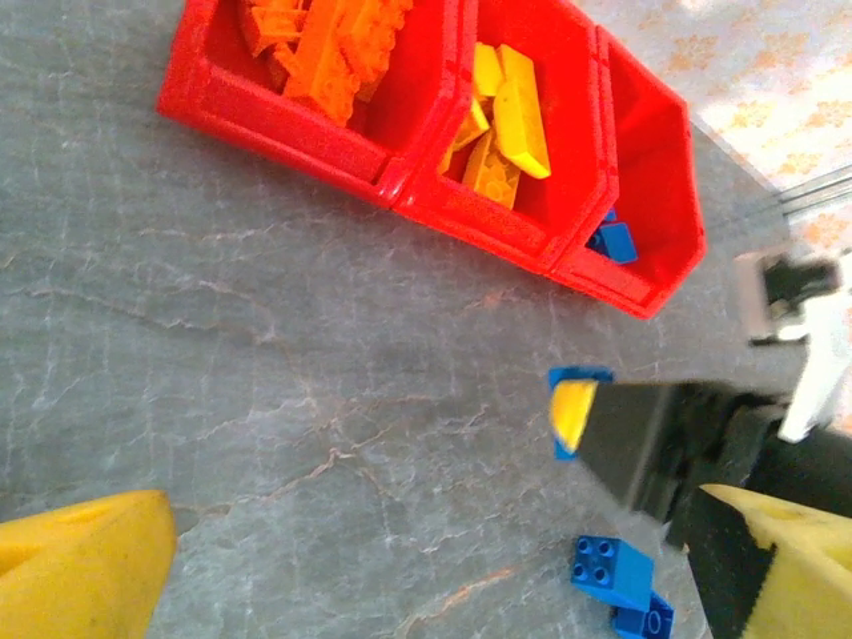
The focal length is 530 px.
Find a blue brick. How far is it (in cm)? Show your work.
Position in the image: (610, 571)
Endpoints: (573, 565), (651, 578)
Apparent span = sqrt((651 - 573)^2 + (578 - 565)^2) = 79 px
Real span ≈ 4.9 cm
Distance = focal length * real span / apparent span = 530 * 4.9 / 79 = 32.9 cm
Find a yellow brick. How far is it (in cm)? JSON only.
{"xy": [519, 125], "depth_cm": 33.3}
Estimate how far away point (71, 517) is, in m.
0.081
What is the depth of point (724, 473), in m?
0.187
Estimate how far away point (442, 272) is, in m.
0.332
